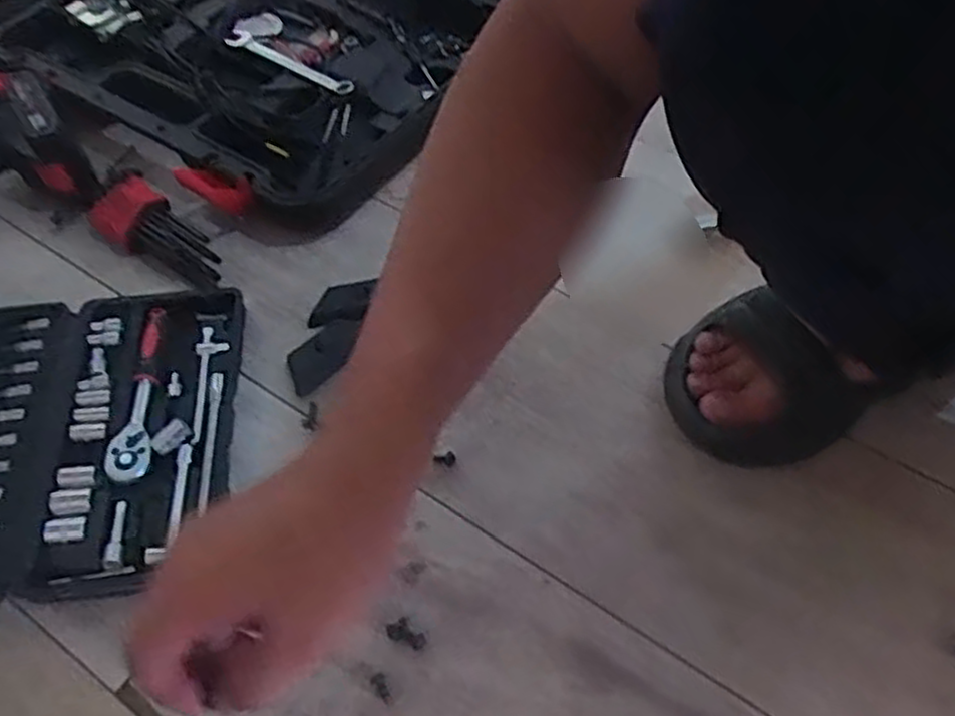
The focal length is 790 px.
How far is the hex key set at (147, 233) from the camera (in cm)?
63.8
